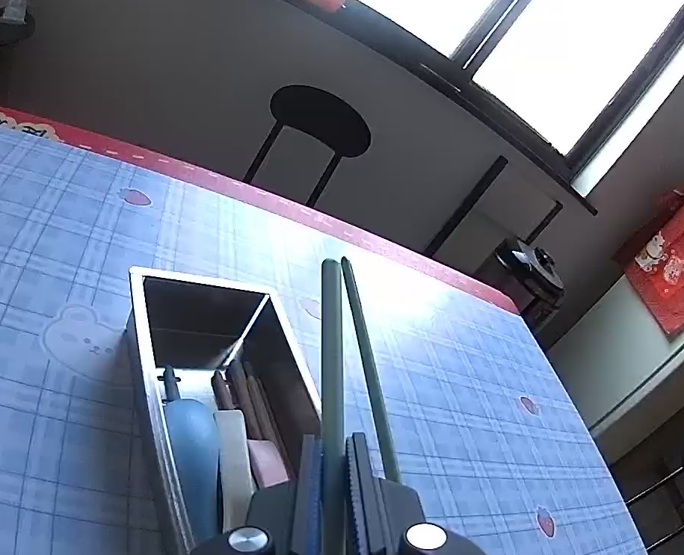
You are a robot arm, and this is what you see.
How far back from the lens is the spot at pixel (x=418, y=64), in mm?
1152
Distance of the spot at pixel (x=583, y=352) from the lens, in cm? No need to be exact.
172
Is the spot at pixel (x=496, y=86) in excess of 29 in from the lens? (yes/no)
Yes
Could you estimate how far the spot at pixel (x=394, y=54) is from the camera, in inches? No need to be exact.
44
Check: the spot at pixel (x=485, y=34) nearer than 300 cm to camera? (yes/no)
Yes
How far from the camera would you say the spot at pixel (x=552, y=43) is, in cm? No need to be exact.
131
